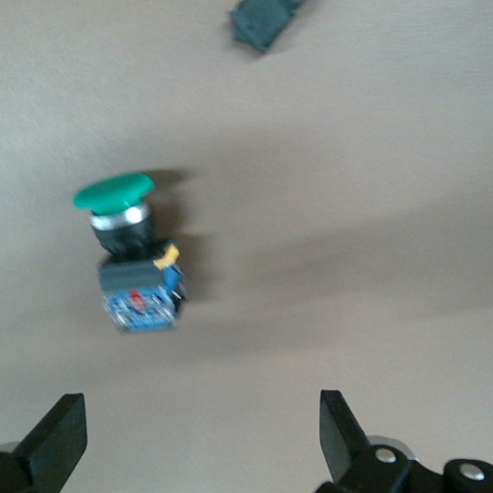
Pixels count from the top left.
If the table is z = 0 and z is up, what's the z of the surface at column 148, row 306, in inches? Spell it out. One inch.
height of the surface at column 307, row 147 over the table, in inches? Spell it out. Zero inches.
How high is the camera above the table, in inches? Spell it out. Eight inches.
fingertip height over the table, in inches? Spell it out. Three inches.
